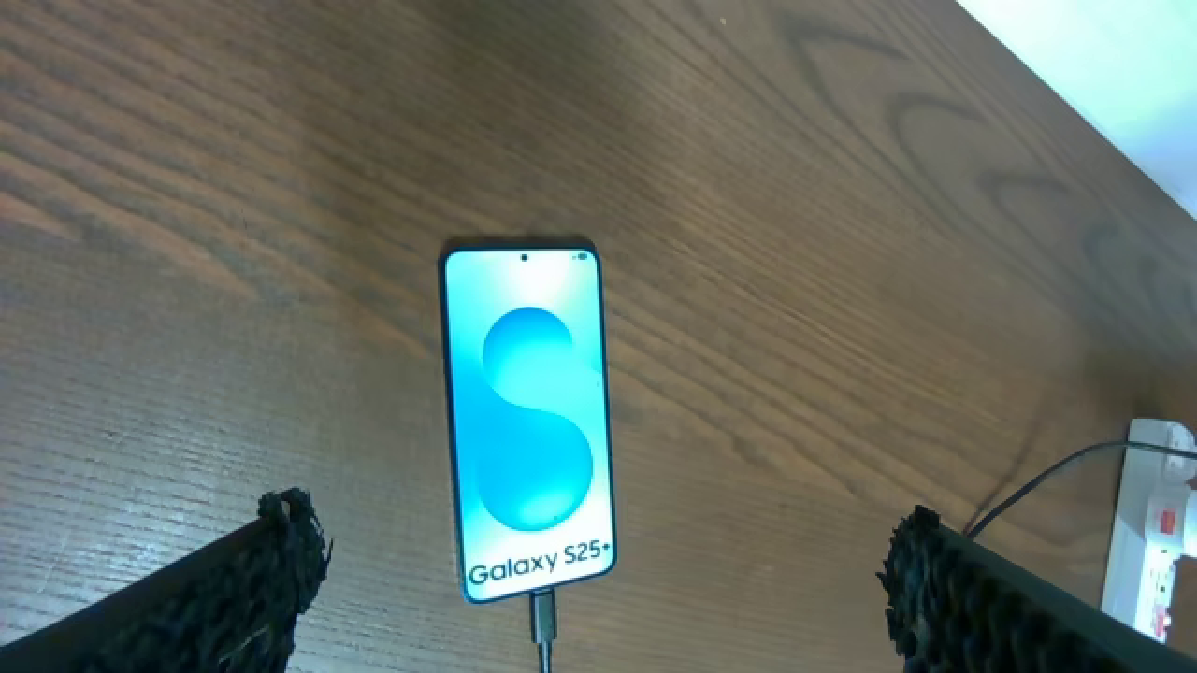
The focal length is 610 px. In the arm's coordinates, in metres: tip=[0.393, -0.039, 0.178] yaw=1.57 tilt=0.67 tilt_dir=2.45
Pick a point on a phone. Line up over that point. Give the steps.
Phone: at (520, 288)
Where the gripper would land: (404, 430)
Gap right in the picture ≈ 0.047 m
Gap up in the picture ≈ 0.063 m
Picture right, in the arm's axes = (cos(yaw), sin(yaw)) = (cos(1.57), sin(1.57)) = (0.001, 1.000)
Picture up, in the arm's axes = (-sin(yaw), cos(yaw)) = (-1.000, 0.001)
Move = gap right × picture right + gap up × picture up = 0.047 × (0.001, 1.000) + 0.063 × (-1.000, 0.001) = (-0.063, 0.047) m
Target = tip + move = (0.393, -0.039) + (-0.063, 0.047) = (0.330, 0.008) m
Length of the move = √((-0.063)² + 0.047²) = 0.079 m
Lined up to begin with (within 0.02 m)? 0.079 ≥ 0.02, so no
